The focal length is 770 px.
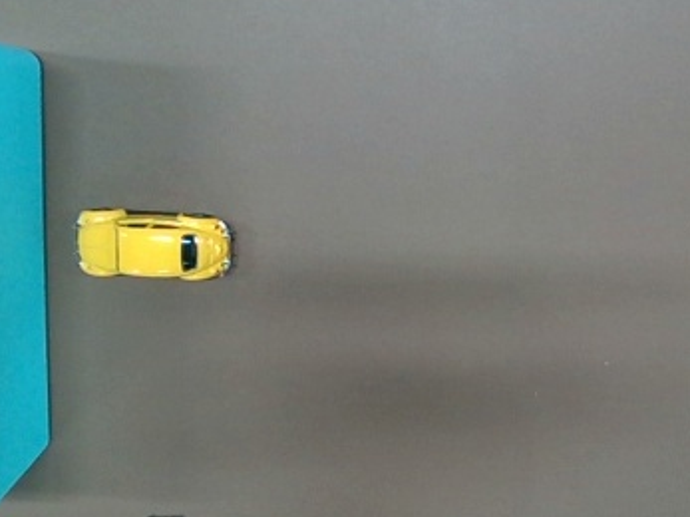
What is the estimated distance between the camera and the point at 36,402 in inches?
23.68

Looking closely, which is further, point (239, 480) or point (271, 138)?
point (239, 480)

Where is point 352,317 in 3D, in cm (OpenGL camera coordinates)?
(0.7, -4.3, -58.1)

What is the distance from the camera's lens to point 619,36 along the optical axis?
1.654 ft

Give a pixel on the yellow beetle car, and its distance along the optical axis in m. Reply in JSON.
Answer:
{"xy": [154, 245], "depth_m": 0.556}

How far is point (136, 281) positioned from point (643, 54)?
39.9cm

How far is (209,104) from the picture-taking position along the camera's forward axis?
55.6cm

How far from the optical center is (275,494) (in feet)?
2.043

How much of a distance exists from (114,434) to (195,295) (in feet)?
0.435

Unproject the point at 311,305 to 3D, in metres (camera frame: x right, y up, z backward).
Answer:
(-0.023, -0.034, -0.584)

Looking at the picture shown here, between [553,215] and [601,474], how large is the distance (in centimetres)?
21.0

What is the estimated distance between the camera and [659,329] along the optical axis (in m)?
0.548

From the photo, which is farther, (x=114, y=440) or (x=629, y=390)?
(x=114, y=440)

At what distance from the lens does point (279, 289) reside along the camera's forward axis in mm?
584

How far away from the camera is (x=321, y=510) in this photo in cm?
62.1

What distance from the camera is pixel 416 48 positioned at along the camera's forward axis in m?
0.526

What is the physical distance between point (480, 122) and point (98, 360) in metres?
0.337

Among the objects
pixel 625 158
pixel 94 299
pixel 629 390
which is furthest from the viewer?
pixel 94 299

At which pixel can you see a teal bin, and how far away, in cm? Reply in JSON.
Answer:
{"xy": [8, 273], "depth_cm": 54.1}
